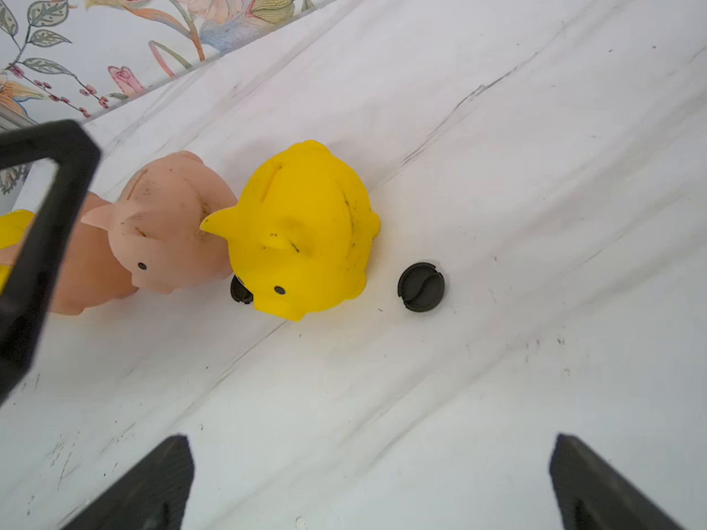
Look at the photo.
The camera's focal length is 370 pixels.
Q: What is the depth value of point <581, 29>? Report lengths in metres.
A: 0.297m.
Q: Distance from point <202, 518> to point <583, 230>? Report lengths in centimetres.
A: 34.6cm.
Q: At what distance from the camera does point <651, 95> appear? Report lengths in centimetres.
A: 25.4cm.
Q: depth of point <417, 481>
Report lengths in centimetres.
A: 24.2cm.
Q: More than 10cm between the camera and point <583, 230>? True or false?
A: True.
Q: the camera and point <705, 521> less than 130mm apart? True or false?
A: False.
